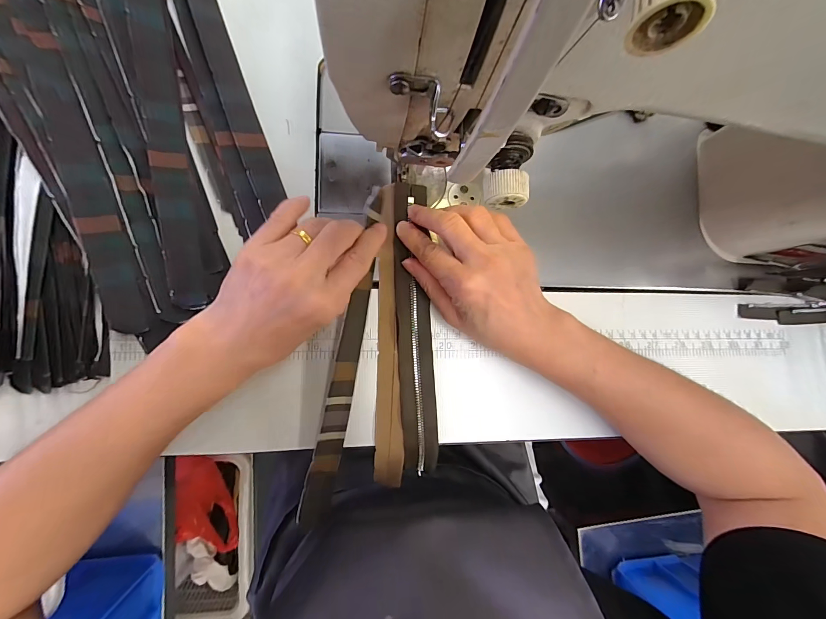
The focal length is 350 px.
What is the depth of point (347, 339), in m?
0.249
